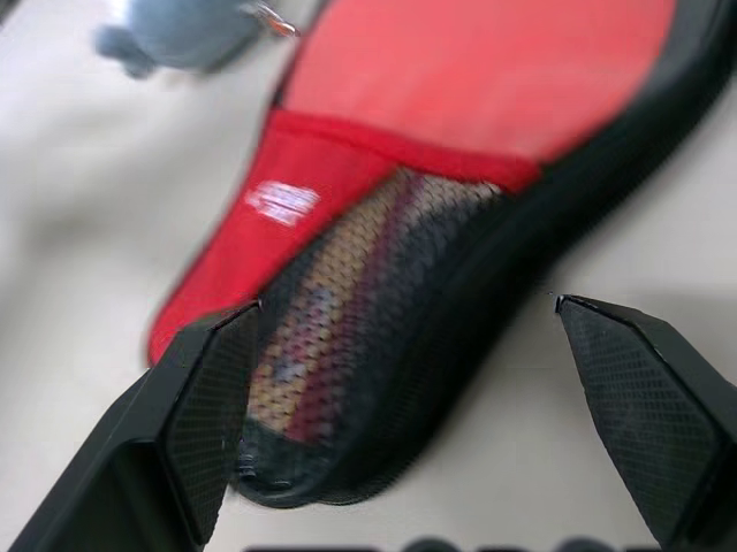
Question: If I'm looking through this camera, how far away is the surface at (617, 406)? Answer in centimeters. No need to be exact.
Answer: 8 cm

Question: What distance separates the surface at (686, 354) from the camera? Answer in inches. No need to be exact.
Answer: 3 in

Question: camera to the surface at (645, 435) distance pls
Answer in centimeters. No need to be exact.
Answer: 7 cm

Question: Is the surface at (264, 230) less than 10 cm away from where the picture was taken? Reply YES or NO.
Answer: NO

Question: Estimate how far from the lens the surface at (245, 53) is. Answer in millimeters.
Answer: 263 mm

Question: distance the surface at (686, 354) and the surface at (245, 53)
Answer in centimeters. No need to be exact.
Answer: 27 cm

